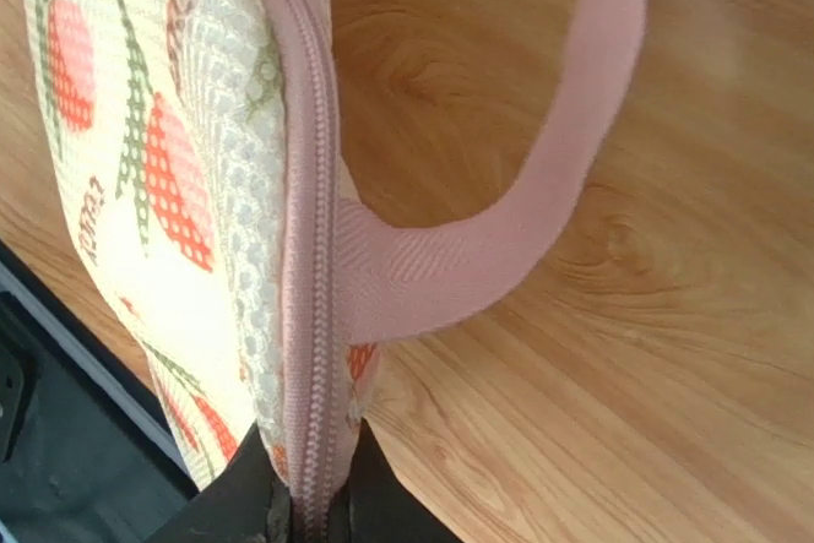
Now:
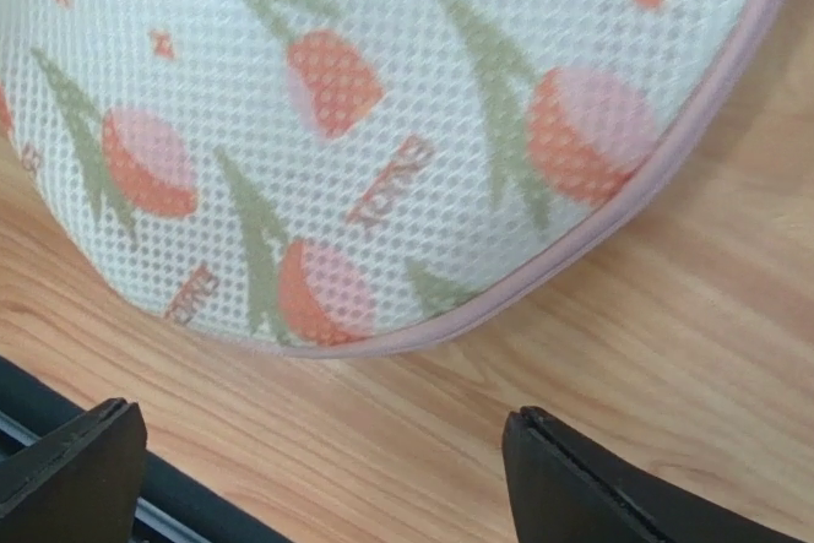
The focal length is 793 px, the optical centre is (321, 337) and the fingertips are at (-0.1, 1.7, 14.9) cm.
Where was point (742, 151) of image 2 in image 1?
[772, 405]
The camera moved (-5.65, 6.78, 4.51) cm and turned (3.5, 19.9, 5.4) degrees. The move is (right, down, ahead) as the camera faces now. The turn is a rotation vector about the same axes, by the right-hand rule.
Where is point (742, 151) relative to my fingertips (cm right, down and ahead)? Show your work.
Same point in image 1: (772, 405)
Lens distortion: small
Without the rotation = (772, 405) rotated by (-3.5, -19.9, -5.4) degrees = (464, 418)
Disparity in x = 464 - 742 = -278 px
Pixels from centre = 464 - 321 = 143 px
Depth = (focal length * move right - pixels from centre * move ahead) / disparity = (793 * (-5.65) - 143 * 4.51) / (-278) = (-4480.45 - 644.93) / (-278) = -5125.38 / (-278) = 18.4 cm
Right of the camera: about 9.9 cm
Down from the camera: about -4.4 cm
Offset = (right, down, depth) - fingertips = (9.9, -4.4, 18.4) - (-0.1, 1.7, 14.9) = (10.0, -6.1, 3.5) cm
Between the fingers? no
